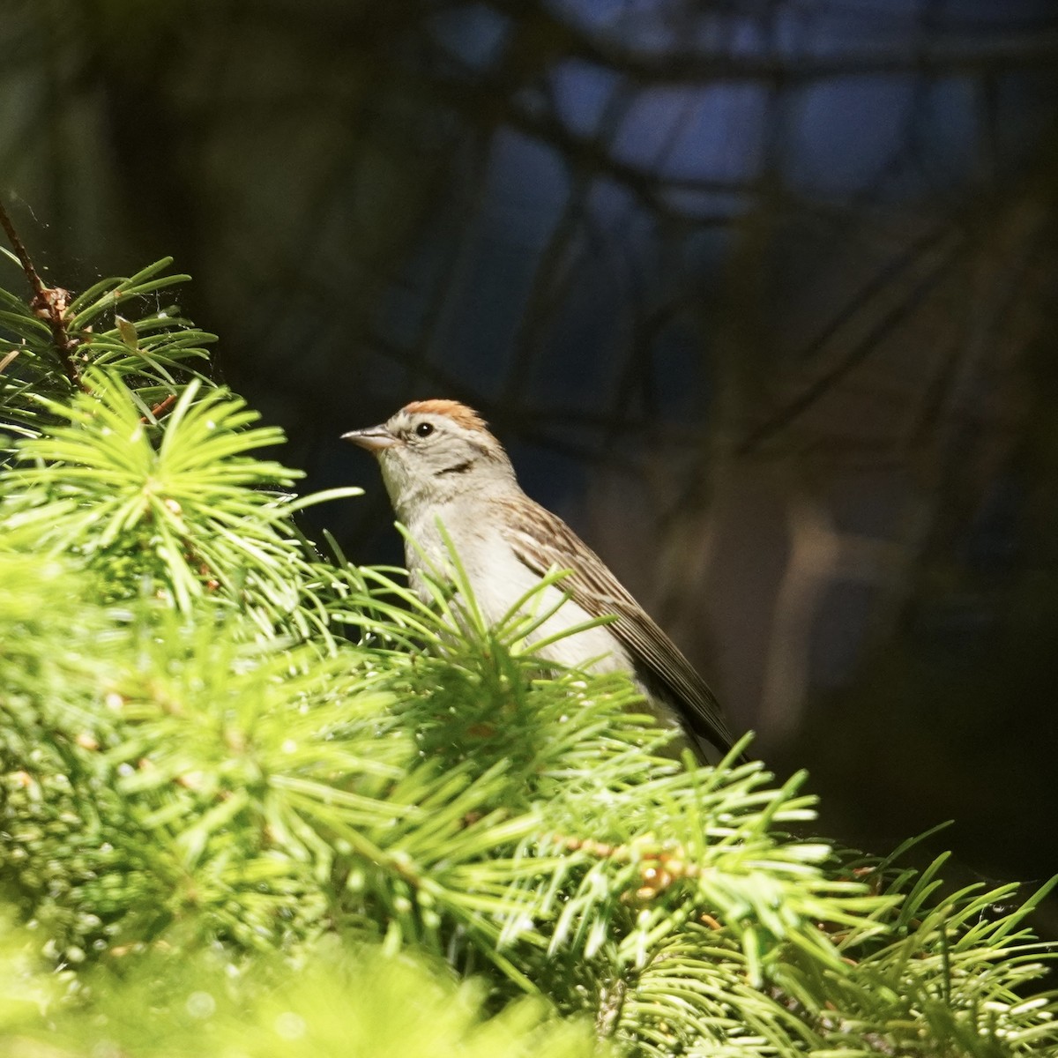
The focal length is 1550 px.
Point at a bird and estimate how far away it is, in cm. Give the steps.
Position in the image: (523, 555)
Endpoints: (380, 424), (729, 748)
Apparent size = √((729 - 380)² + (748 - 424)²) = 476 px
Actual size ≈ 9.5 cm
Depth = focal length × actual size / apparent size = 1550 × 9.5 / 476 = 30.9 cm
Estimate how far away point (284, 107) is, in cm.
39.5
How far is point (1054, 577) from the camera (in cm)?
39.1
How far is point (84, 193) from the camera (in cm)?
36.4
